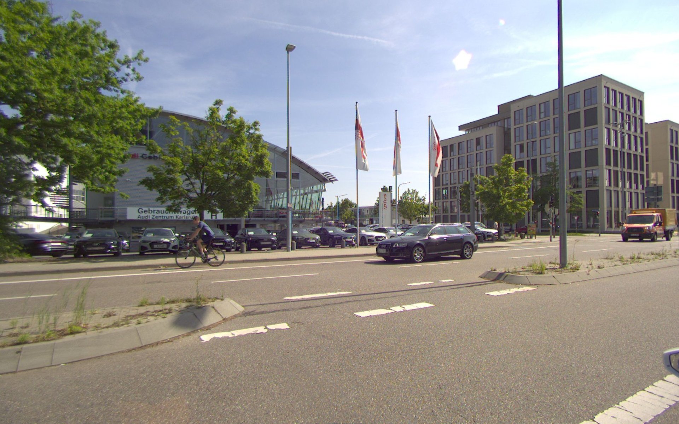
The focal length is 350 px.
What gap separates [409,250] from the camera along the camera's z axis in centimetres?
1329

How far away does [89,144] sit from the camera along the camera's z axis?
1383 cm

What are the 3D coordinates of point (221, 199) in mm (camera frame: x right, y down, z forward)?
(-5707, -695, 16542)

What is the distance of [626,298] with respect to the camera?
251 inches

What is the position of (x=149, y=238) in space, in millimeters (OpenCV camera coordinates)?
(-9593, 1153, 17337)

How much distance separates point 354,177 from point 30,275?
50.8ft

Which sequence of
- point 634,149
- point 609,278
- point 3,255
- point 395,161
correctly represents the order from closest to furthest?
point 609,278, point 3,255, point 395,161, point 634,149

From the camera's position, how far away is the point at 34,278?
9.48 meters

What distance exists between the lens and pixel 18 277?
32.2 ft

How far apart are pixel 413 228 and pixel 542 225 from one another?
64960mm

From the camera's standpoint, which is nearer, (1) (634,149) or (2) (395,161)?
(2) (395,161)

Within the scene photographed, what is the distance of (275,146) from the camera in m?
38.2

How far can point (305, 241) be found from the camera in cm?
2193

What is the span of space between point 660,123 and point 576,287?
96.3m

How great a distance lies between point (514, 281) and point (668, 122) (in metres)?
98.8

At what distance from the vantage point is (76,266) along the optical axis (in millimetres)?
11651

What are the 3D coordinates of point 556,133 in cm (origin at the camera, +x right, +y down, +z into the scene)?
(586, -214, 952)

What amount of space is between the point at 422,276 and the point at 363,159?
14038 millimetres

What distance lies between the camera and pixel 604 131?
62.5 meters

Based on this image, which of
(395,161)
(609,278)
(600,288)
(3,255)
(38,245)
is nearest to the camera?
(600,288)

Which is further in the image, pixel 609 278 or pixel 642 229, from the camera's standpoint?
pixel 642 229

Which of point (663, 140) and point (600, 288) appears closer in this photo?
point (600, 288)

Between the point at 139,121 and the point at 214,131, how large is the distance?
303 cm
